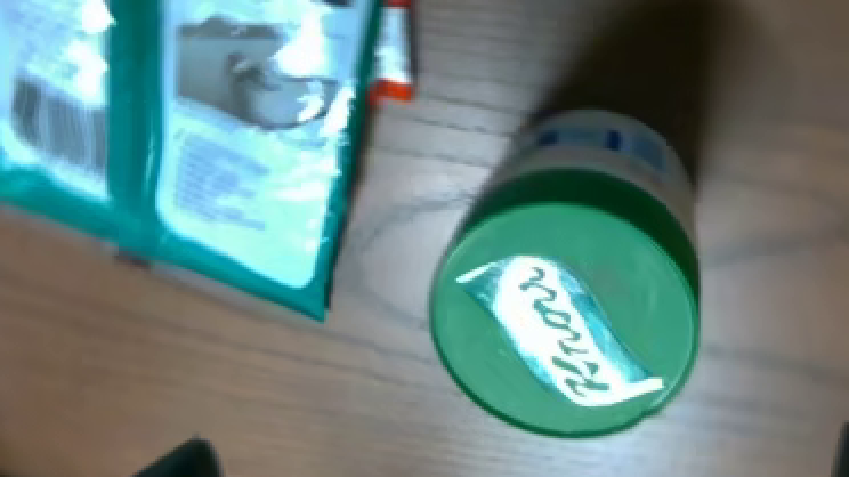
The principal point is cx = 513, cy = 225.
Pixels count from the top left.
Q1. What are the camera-frame x, y, z coordinates of the green-capped jar, in inches? The axes are x forward, y right, z up.
A1. 6.6, 0.4, -0.6

